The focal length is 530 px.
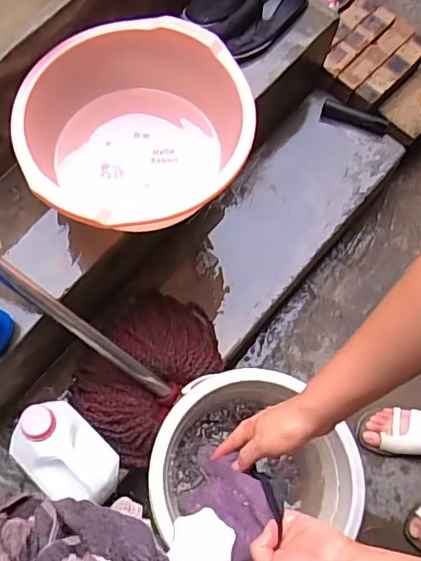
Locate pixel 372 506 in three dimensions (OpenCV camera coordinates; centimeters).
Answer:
(31.8, 44.5, 107.3)

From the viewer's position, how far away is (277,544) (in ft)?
1.57

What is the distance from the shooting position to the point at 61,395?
95.7 centimetres

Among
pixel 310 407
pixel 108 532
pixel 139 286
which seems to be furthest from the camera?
pixel 139 286

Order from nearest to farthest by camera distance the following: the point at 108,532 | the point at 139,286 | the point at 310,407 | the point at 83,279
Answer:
1. the point at 108,532
2. the point at 310,407
3. the point at 83,279
4. the point at 139,286

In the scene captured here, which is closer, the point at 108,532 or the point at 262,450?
the point at 108,532

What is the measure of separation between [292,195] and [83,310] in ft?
1.67

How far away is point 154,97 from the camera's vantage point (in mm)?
925

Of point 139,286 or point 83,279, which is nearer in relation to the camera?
point 83,279

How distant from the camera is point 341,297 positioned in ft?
4.05

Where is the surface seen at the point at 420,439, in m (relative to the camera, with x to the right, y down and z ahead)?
(0.417, 0.317, 1.088)

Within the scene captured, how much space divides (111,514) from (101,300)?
2.031 ft

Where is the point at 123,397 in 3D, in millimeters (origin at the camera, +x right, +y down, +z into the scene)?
(-150, 198, 895)

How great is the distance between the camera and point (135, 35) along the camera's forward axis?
0.83m

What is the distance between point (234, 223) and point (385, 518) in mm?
655

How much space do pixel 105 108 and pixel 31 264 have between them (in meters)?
0.31

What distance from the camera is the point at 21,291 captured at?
77.4 centimetres

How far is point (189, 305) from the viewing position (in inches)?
41.27

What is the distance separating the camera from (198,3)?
0.97m

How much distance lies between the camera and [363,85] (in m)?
1.19

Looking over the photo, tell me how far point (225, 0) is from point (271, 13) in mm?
98

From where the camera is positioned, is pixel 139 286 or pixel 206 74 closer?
pixel 206 74

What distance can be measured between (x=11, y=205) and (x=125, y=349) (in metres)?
0.31
